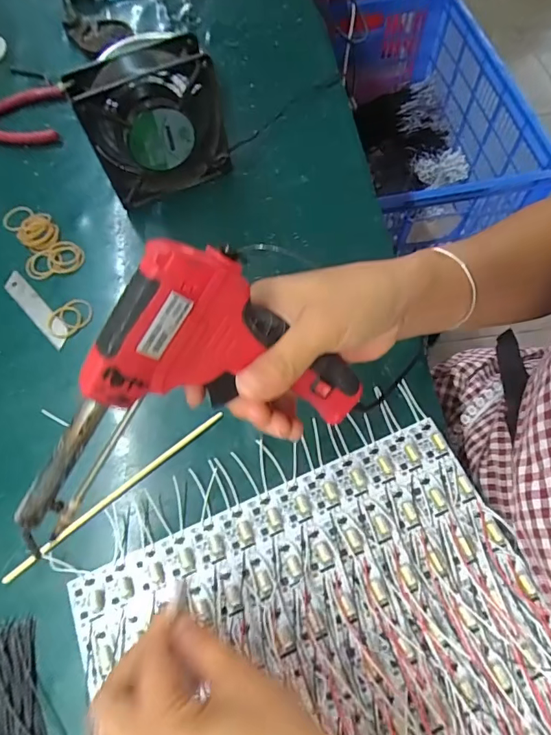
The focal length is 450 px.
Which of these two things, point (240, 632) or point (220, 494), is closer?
point (240, 632)

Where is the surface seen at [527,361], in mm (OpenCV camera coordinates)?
(273, -6, 486)

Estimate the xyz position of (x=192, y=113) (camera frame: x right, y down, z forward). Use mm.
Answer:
(-77, -234, 414)

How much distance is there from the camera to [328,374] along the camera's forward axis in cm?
26.3

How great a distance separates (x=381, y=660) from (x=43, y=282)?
16.47 inches

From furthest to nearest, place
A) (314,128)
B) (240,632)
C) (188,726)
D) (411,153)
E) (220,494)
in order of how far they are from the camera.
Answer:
(411,153), (314,128), (220,494), (240,632), (188,726)

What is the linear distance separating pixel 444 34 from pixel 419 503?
122.8 centimetres

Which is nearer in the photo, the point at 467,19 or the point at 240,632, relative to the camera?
the point at 240,632

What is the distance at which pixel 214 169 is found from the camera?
45.8 centimetres

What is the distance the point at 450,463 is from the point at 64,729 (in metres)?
0.311

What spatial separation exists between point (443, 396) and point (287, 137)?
1.058 feet

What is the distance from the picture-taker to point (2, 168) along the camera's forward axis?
50.0cm

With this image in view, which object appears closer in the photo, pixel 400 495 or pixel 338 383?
pixel 338 383

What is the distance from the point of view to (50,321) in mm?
408

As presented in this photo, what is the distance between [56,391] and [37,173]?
0.265m

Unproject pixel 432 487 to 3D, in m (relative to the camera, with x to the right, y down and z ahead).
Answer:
(0.114, 0.088, 0.327)

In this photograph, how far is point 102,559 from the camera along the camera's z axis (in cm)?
32.3

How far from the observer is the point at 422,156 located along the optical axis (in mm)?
1202

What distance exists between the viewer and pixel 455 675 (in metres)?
0.276

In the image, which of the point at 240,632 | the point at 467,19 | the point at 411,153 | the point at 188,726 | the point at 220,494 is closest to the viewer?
the point at 188,726

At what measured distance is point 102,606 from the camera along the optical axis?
0.310 m

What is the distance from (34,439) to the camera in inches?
14.49

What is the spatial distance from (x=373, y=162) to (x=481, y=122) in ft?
1.155
